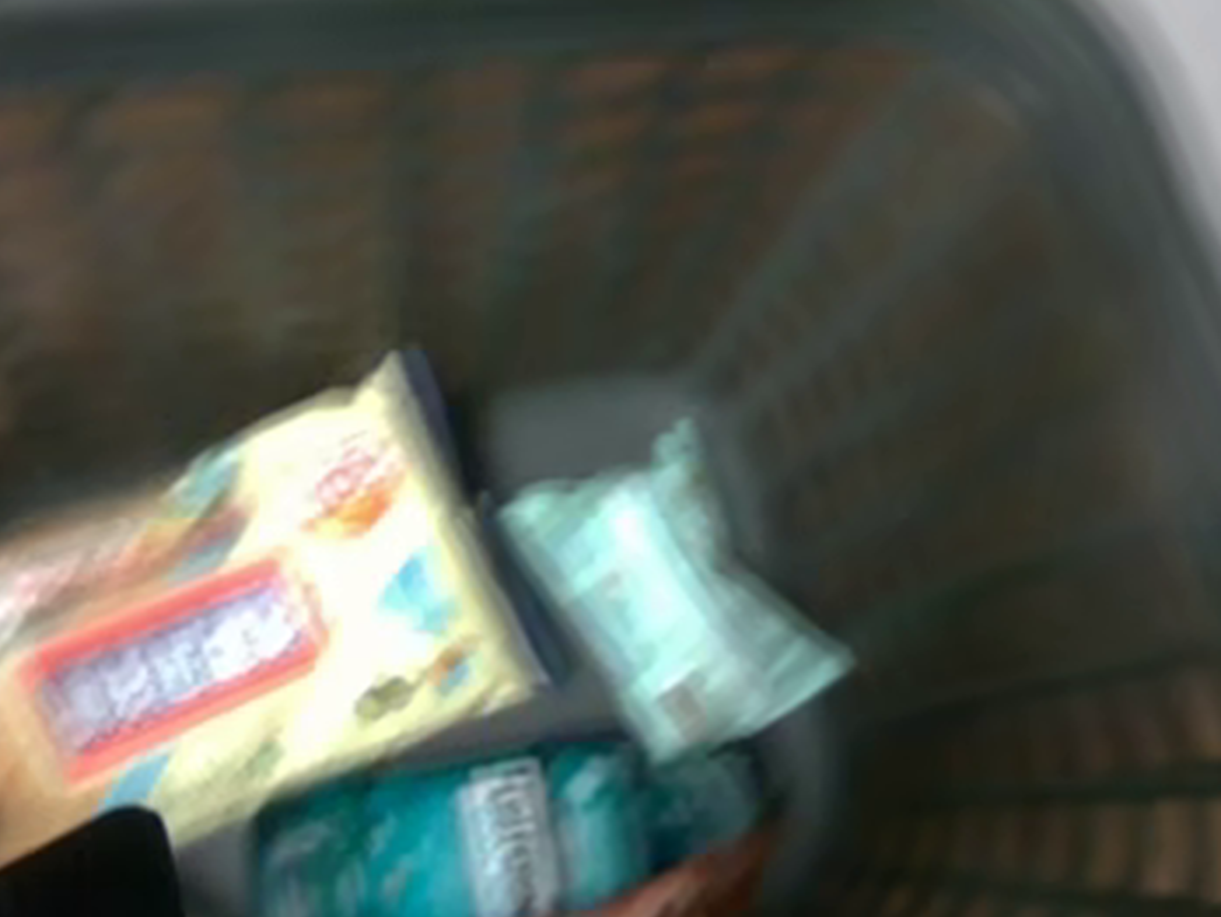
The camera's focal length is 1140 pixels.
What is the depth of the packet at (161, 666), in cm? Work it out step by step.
True span: about 11.3 cm
Edges: (99, 507), (223, 823)
Apparent span = sqrt((223 - 99)^2 + (823 - 507)^2) = 339 px
Depth = focal length * true span / apparent span = 1140 * 11.3 / 339 = 38.0 cm
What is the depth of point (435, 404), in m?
0.431
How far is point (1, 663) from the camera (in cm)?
34.8
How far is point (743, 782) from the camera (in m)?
0.440
